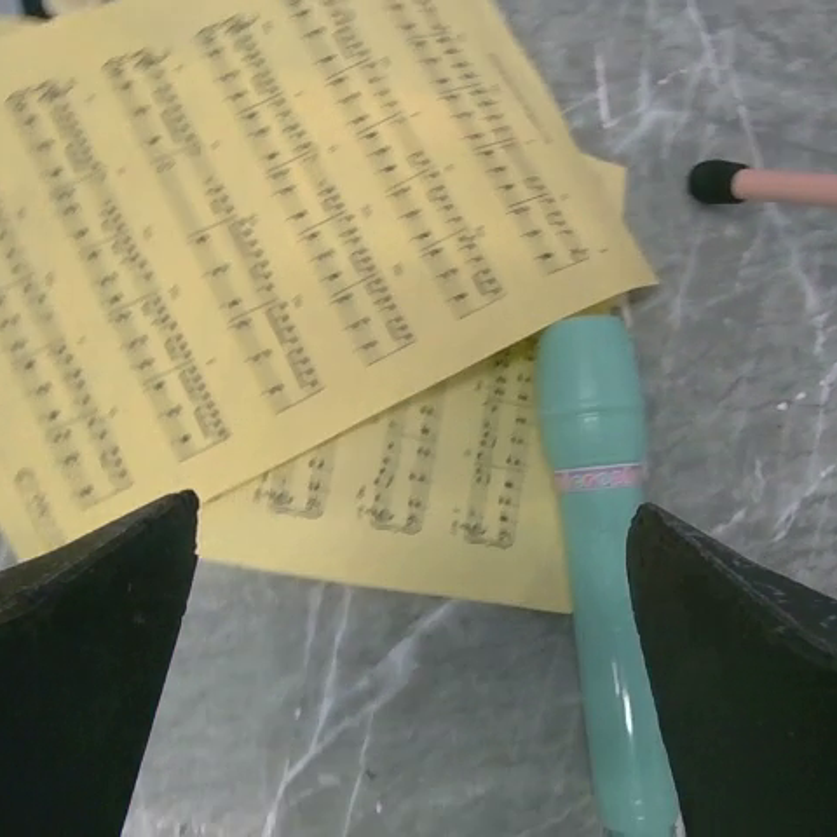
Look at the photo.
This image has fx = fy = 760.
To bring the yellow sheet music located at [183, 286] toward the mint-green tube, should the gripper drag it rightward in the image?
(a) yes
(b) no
a
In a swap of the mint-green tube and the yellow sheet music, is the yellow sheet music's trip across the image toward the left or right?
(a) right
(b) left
a
